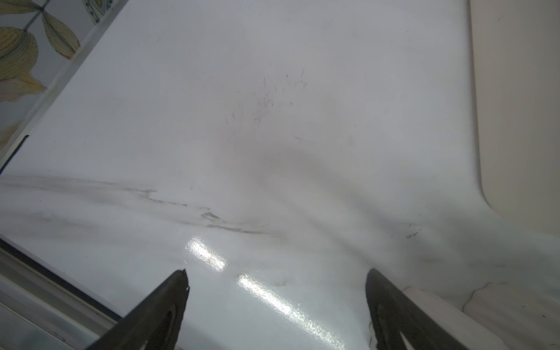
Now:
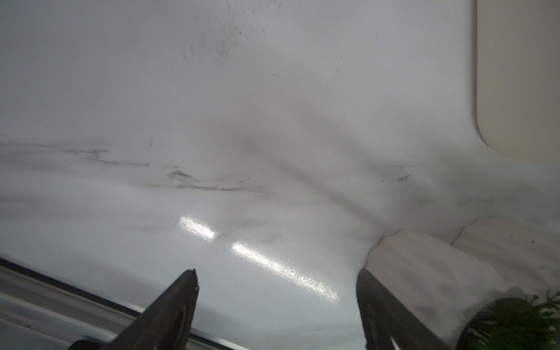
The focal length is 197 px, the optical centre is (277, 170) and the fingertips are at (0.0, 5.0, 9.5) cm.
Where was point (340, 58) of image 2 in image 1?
[354, 127]
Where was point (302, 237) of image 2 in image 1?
[313, 283]
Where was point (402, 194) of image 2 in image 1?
[411, 251]
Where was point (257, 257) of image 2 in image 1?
[270, 299]
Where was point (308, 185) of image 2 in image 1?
[322, 234]
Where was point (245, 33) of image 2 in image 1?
[276, 104]
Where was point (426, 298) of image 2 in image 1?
out of view
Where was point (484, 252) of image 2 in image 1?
[495, 321]
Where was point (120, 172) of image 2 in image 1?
[163, 209]
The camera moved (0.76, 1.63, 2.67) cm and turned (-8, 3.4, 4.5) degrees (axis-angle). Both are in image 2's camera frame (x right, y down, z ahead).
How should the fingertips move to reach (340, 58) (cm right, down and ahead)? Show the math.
Match in image 1: (354, 127)
Lens distortion: small, but non-square pixels can throw off triangulation
Estimated depth ≈ 17.0 cm
Right of the camera ≈ 5.5 cm
Down from the camera ≈ -9.1 cm
Offset = (right, down, depth) - fingertips = (5.5, -9.1, 17.0) - (0.0, 5.0, 9.5) = (5.5, -14.1, 7.5) cm
Between the fingers? no
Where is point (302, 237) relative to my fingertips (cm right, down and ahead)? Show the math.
Match in image 1: (313, 283)
Lens distortion: small
Without the rotation = (313, 283) rotated by (8, -3.4, -4.5) degrees = (306, 246)
Disparity in y = 246 - 237 = 9 px, too small to triangulate
Estimated depth ≈ 18.1 cm
Right of the camera ≈ 2.3 cm
Down from the camera ≈ 5.7 cm
Offset = (right, down, depth) - fingertips = (2.3, 5.7, 18.1) - (0.0, 5.0, 9.5) = (2.3, 0.7, 8.6) cm
Between the fingers? no
